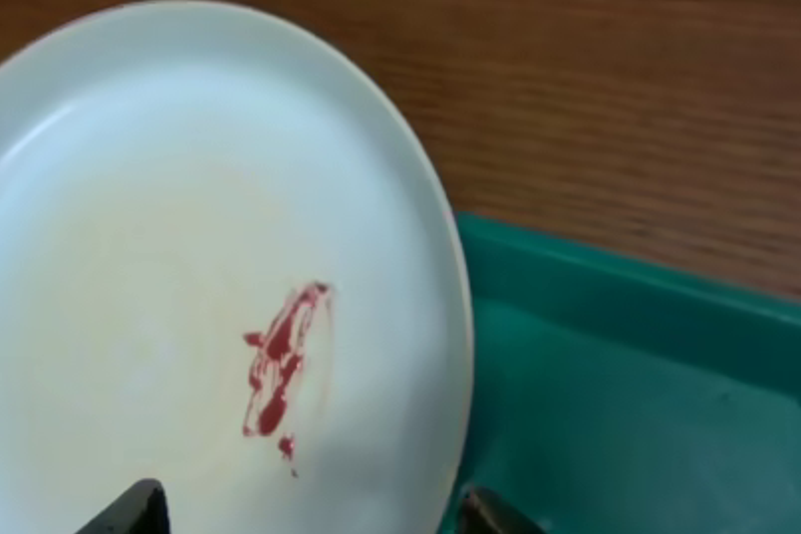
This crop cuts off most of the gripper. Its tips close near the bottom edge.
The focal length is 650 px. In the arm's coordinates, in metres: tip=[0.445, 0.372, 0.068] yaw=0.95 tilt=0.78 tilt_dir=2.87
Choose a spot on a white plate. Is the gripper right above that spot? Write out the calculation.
White plate: at (176, 172)
Going straight down, the gripper lands at: (393, 502)
Gap right in the picture ≈ -0.060 m
Gap up in the picture ≈ 0.091 m
Picture right, in the arm's axes = (cos(yaw), sin(yaw)) = (cos(0.95), sin(0.95)) = (0.582, 0.813)
Picture up, in the arm's axes = (-sin(yaw), cos(yaw)) = (-0.813, 0.582)
Move = gap right × picture right + gap up × picture up = -0.060 × (0.582, 0.813) + 0.091 × (-0.813, 0.582) = (-0.109, 0.004) m
Goal = tip + move = (0.445, 0.372) + (-0.109, 0.004) = (0.336, 0.376) m
Length of the move = √((-0.109)² + 0.004²) = 0.109 m
Lined up (within 0.02 m)? 0.109 ≥ 0.02, so no
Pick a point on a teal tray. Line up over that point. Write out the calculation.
Teal tray: at (694, 403)
Going straight down, the gripper lands at: (393, 502)
Gap right in the picture ≈ 0.068 m
Gap up in the picture ≈ 0.022 m
Picture right, in the arm's axes = (cos(yaw), sin(yaw)) = (cos(0.95), sin(0.95)) = (0.582, 0.813)
Picture up, in the arm's axes = (-sin(yaw), cos(yaw)) = (-0.813, 0.582)
Move = gap right × picture right + gap up × picture up = 0.068 × (0.582, 0.813) + 0.022 × (-0.813, 0.582) = (0.022, 0.068) m
Goal = tip + move = (0.445, 0.372) + (0.022, 0.068) = (0.467, 0.440) m
Length of the move = √(0.022² + 0.068²) = 0.071 m
Lined up already (within 0.02 m)? 0.071 ≥ 0.02, so no
